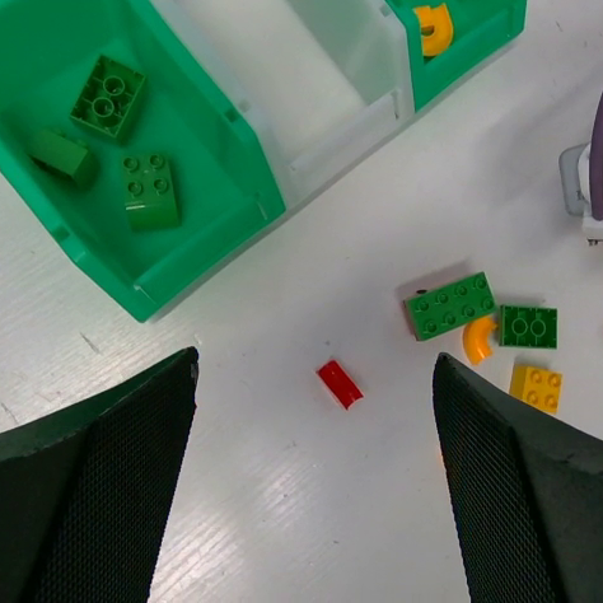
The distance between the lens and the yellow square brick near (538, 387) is 0.380 meters.
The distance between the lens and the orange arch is 0.392 meters.
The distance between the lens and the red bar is 0.352 meters.
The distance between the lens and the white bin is 0.359 meters.
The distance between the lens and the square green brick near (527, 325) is 0.380 meters.
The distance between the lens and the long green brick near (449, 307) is 0.358 meters.
